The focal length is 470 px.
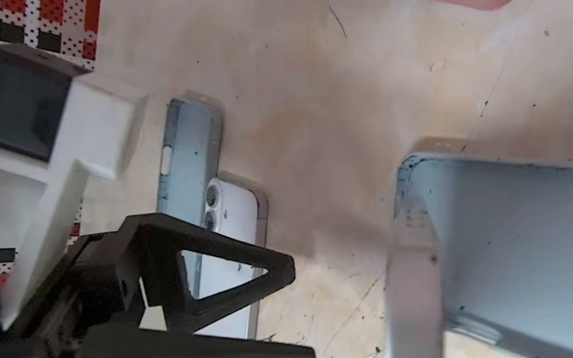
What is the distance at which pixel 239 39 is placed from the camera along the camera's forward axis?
363mm

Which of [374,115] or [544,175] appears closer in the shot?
[544,175]

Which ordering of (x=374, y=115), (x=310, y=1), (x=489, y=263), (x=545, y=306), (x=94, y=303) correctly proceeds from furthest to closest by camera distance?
(x=310, y=1)
(x=374, y=115)
(x=94, y=303)
(x=489, y=263)
(x=545, y=306)

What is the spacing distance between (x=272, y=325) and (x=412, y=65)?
0.186 m

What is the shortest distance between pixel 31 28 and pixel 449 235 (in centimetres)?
57.7

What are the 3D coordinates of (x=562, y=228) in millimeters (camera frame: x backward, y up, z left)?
(-164, -17, -107)

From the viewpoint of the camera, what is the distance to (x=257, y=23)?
0.344m

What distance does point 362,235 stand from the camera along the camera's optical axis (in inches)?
9.95

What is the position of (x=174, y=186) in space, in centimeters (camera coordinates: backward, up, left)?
(-42.2, -0.8, 8.4)

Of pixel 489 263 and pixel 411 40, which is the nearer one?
pixel 489 263

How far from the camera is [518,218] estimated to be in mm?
179

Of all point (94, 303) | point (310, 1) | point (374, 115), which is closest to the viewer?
point (94, 303)

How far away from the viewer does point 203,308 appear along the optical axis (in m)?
0.278

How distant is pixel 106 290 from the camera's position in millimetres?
221

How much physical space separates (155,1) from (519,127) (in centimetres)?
38.2

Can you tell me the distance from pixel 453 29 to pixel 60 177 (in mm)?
166

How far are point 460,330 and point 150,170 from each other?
35.9cm

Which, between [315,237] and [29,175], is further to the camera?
[315,237]

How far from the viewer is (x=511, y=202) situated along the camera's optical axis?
182mm

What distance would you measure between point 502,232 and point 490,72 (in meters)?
0.064

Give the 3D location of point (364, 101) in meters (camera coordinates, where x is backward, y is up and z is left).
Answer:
(-0.255, 0.038, -0.044)

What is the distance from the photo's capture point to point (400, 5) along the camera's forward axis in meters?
0.237

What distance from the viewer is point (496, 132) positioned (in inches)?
7.48
